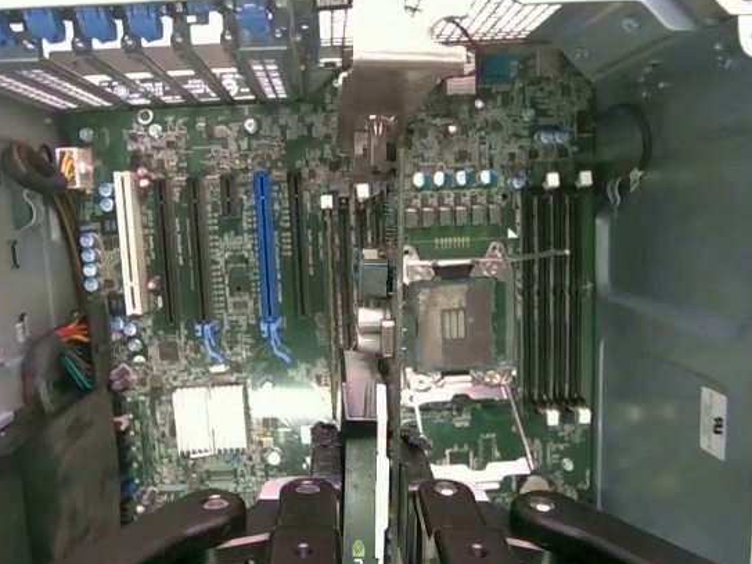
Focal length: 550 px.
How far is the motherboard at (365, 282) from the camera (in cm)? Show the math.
True span ≈ 31.5 cm
Edge pixels: (93, 298), (591, 270)
Span in pixels = √((591 - 93)² + (298 - 270)²) = 499 px
Distance from the camera = focal length · true span / span in pixels = 550 · 31.5 / 499 = 34.7 cm
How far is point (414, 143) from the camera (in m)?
0.336
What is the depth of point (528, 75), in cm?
32.9
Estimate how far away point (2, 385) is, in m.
0.264
